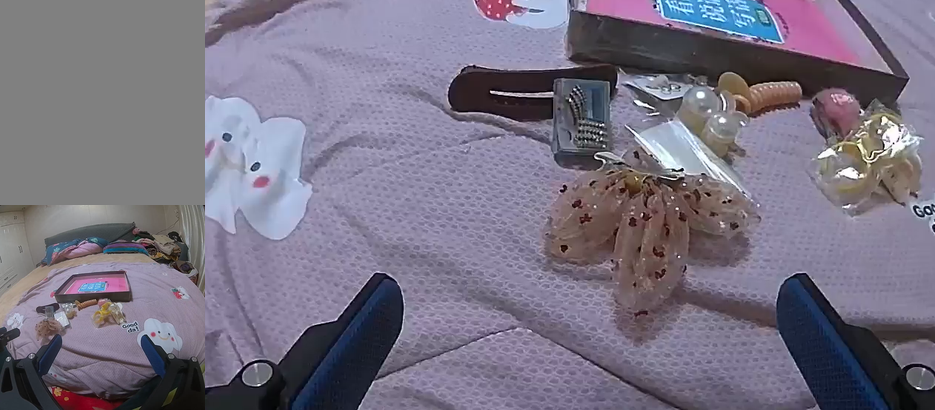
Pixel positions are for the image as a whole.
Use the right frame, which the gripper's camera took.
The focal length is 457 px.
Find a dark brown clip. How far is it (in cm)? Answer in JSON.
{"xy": [506, 89], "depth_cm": 27.7}
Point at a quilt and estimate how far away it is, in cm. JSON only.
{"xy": [409, 39], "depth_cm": 32.7}
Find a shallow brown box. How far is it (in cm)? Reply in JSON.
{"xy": [724, 54], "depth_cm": 32.0}
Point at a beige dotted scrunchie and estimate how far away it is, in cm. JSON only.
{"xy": [646, 221], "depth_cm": 20.2}
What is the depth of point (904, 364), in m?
0.216
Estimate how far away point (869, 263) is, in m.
0.244
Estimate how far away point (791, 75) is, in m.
0.331
